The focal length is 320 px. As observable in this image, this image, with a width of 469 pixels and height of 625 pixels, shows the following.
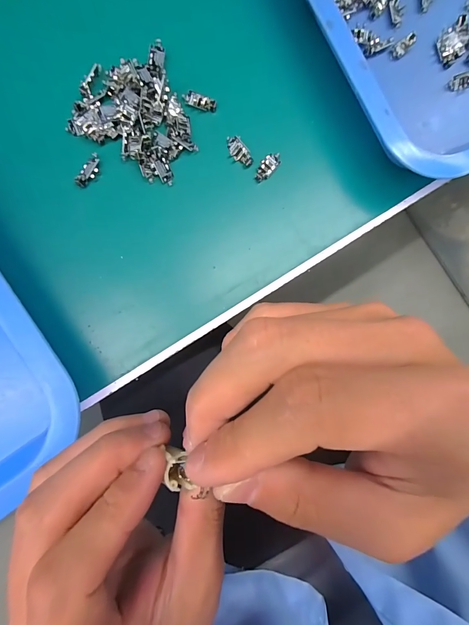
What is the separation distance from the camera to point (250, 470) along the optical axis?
0.294ft

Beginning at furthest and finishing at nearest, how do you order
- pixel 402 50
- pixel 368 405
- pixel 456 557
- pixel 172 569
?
1. pixel 402 50
2. pixel 456 557
3. pixel 172 569
4. pixel 368 405

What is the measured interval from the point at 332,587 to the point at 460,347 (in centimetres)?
108.4

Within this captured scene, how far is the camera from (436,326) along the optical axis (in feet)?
3.553

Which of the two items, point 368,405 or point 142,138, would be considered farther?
point 142,138

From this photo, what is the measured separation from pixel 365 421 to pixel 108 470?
0.090m

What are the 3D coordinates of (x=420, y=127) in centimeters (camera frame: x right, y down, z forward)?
(15.5, -15.4, 26.6)

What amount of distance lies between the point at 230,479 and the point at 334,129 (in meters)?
0.266

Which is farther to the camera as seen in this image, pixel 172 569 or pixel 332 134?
pixel 332 134

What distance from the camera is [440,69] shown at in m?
0.271

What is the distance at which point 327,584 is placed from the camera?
0.270m

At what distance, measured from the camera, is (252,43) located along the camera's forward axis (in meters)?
0.267

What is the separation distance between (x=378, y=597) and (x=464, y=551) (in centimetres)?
7.4

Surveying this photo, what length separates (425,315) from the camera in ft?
3.463

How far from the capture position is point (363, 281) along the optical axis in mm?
1093

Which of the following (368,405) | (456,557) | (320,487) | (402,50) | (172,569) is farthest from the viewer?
(402,50)

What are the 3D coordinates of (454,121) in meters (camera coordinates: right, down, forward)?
(0.187, -0.163, 0.272)

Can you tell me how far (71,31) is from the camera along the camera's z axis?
0.922 ft

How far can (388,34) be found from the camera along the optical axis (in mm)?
268

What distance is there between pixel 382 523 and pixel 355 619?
210 mm

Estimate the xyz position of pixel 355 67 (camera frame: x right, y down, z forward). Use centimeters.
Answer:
(8.6, -17.5, 22.9)

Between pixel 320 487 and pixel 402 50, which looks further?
pixel 402 50

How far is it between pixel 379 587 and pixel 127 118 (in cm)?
36.8
